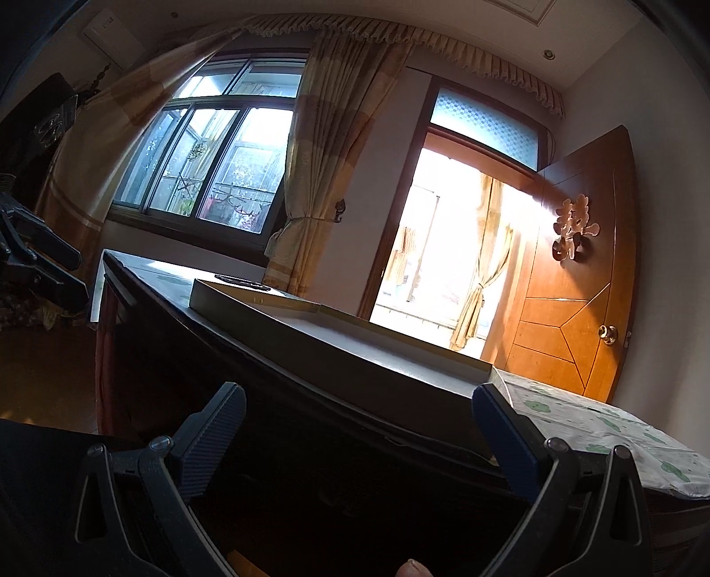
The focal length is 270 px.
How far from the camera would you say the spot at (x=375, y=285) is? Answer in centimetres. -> 133.6 centimetres
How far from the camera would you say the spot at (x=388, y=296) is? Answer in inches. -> 116.3 inches
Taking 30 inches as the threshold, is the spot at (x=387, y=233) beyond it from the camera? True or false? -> true
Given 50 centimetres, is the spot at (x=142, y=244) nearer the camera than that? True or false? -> false
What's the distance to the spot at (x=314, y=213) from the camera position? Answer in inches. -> 49.0 inches
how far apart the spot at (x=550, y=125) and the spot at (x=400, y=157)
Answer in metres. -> 1.304 metres
